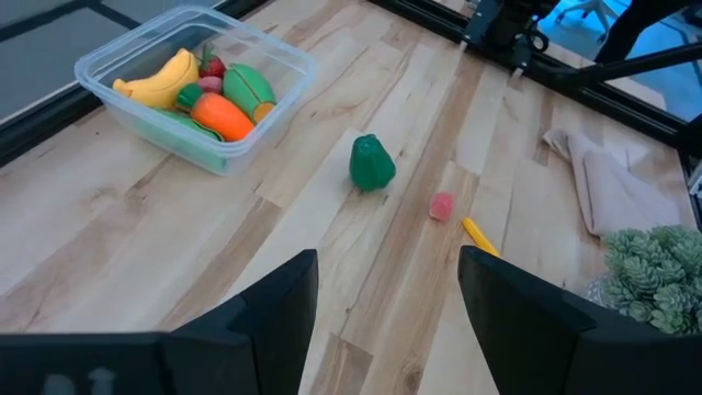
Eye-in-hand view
Quick one: depth of the spot at (110, 192) (cm)? Format: JSON
Answer:
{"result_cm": 31.8}
Which sits further from the lens, the spot at (429, 38) or the spot at (117, 199)? Format: JSON
Answer:
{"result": "spot at (429, 38)"}
please estimate depth for the spot at (25, 46)
(Unit: cm) Format: JSON
Answer:
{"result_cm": 148.6}
Compare the depth of the spot at (609, 125) and the spot at (360, 159); which is closer to the camera? Format: JSON
Answer:
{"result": "spot at (360, 159)"}
How far is the spot at (0, 213) from where the picture was taken (cm)? Format: JSON
Answer:
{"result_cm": 28.5}
